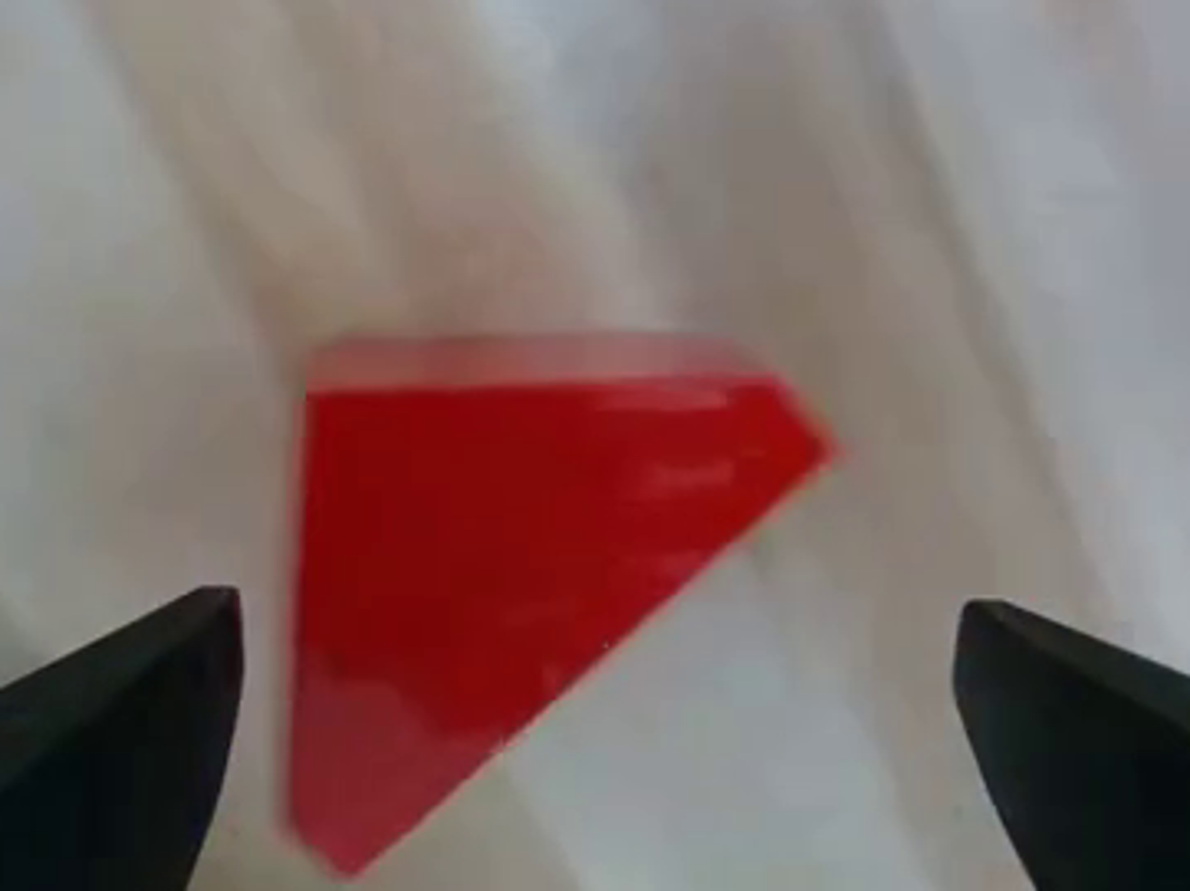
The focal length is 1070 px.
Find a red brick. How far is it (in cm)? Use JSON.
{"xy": [504, 563], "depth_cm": 10.4}
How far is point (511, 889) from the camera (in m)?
0.143
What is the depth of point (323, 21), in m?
0.115
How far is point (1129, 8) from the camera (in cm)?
12.3
